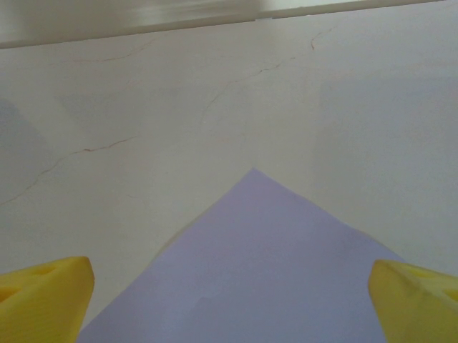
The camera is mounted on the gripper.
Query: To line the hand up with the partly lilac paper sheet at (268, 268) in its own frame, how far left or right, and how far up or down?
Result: The gripper should go 2.2 centimetres right and 5.1 centimetres down.
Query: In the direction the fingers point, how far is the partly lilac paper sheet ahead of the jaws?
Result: Still 5.2 centimetres.
